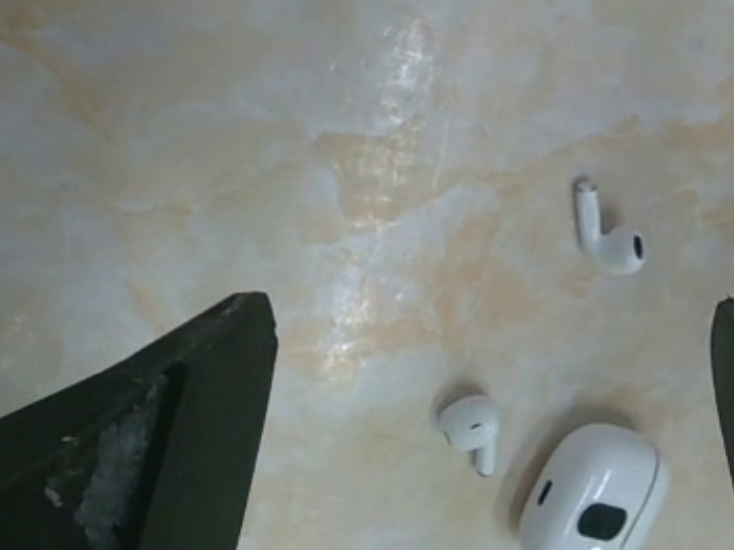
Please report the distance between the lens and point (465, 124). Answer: Approximately 0.243 m
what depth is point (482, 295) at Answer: Approximately 0.266 m
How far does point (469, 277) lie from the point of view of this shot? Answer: Approximately 0.262 m
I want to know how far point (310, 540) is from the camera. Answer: Approximately 0.277 m
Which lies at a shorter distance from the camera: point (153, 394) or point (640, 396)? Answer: Point (153, 394)
